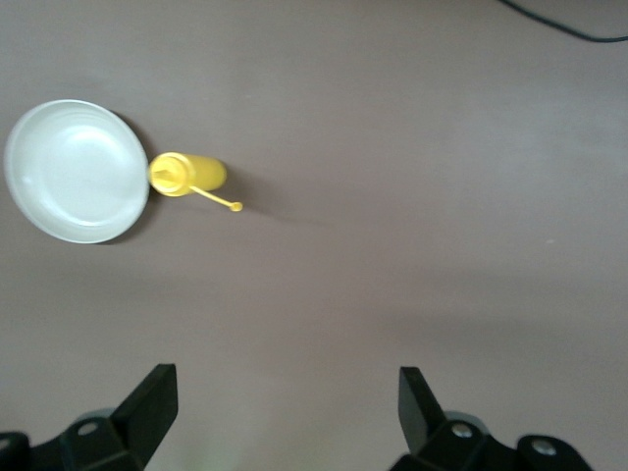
Along the viewing direction, how far away is the yellow squeeze bottle at (187, 176)? Answer: 416 millimeters
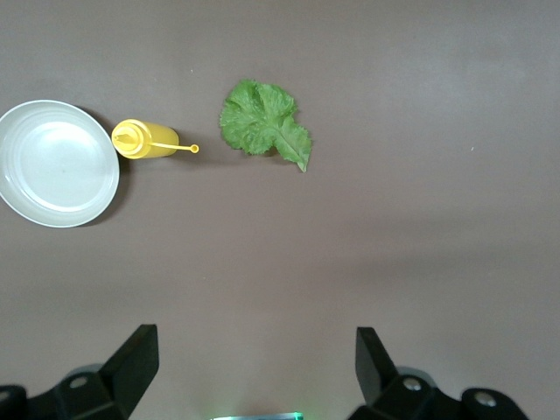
Along the viewing direction, how far away is the ruffled green lettuce leaf at (263, 123)? Answer: 535 millimeters
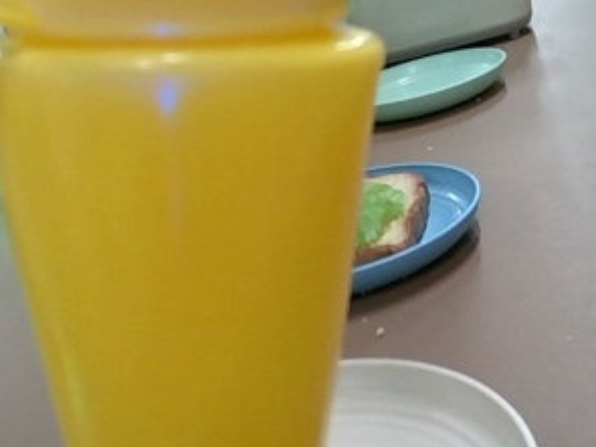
Along the viewing direction, how far away is the bottle at (180, 350)? Answer: 72 millimeters
